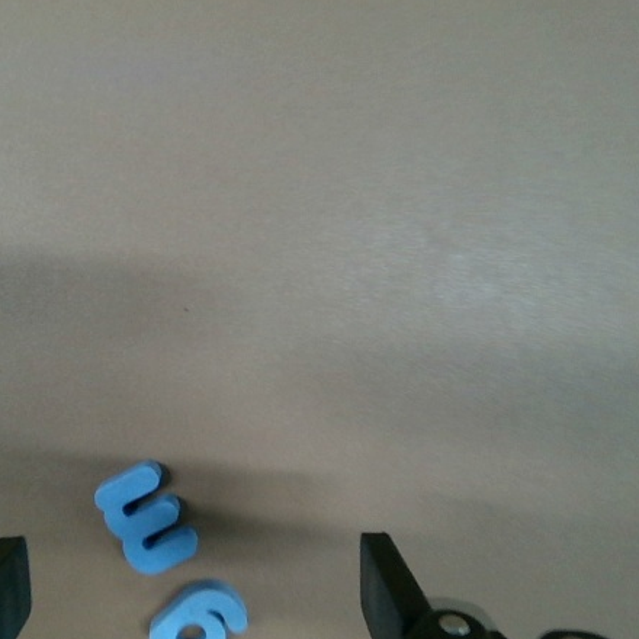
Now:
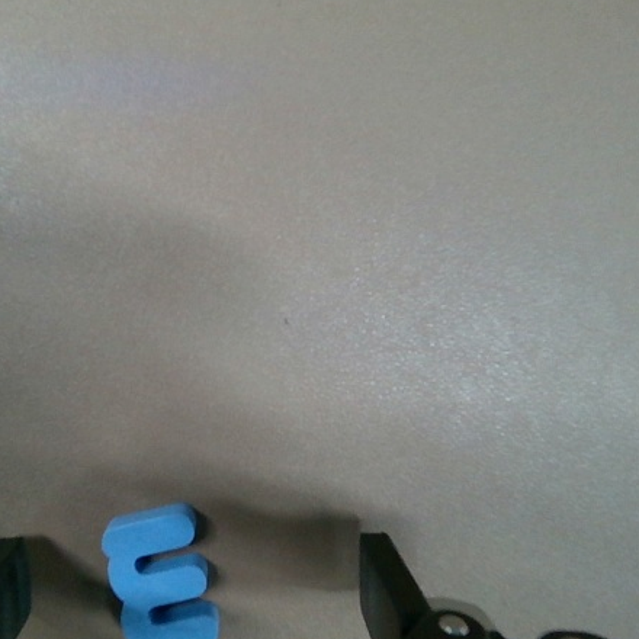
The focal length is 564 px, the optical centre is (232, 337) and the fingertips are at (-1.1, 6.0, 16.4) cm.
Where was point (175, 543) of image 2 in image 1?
[147, 489]
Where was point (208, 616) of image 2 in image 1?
[187, 535]
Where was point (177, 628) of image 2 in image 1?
[165, 549]
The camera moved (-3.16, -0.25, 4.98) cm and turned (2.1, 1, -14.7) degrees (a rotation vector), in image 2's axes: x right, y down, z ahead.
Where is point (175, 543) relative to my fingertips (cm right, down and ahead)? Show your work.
Same point in image 1: (147, 489)
Lens distortion: small
Corrected for the turn = (147, 489) rotated by (-2.1, -1, 14.7) degrees = (97, 483)
Parallax in x = 97 - 175 = -78 px
Pixels from centre = 97 - 232 = -135 px
Depth = (focal length * move right - pixels from centre * move ahead) / parallax = (564 * (-3.16) - (-135) * 4.98) / (-78) = (-1782.24 - (-672.3)) / (-78) = -1109.94 / (-78) = 14.2 cm
Right of the camera = (x - centre x) * depth / focal length = (175 - 232) * 14.2 / 564 = -1.4 cm
Down from the camera = (y - centre y) * depth / focal length = (543 - 337) * 14.2 / 564 = 5.2 cm
From the fingertips = (right, down, depth) - fingertips = (-1.4, 5.2, 14.2) - (-1.1, 6.0, 16.4) = (-0.3, -0.8, -2.2) cm
Between the fingers? maybe
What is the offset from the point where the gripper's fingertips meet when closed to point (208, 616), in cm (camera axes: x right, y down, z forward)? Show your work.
Same point in image 1: (187, 535)
Lens distortion: small
Corrected for the turn = (187, 535) rotated by (-2.1, -1, 14.7) degrees = (124, 539)
Parallax in x = 124 - 208 = -84 px
Pixels from centre = 124 - 232 = -108 px
Depth = (focal length * move right - pixels from centre * move ahead) / parallax = (564 * (-3.16) - (-108) * 4.98) / (-84) = (-1782.24 - (-537.84)) / (-84) = -1244.4 / (-84) = 14.8 cm
Right of the camera = (x - centre x) * depth / focal length = (208 - 232) * 14.8 / 564 = -0.6 cm
Down from the camera = (y - centre y) * depth / focal length = (616 - 337) * 14.8 / 564 = 7.3 cm
From the fingertips = (right, down, depth) - fingertips = (-0.6, 7.3, 14.8) - (-1.1, 6.0, 16.4) = (0.5, 1.3, -1.6) cm
Between the fingers? maybe
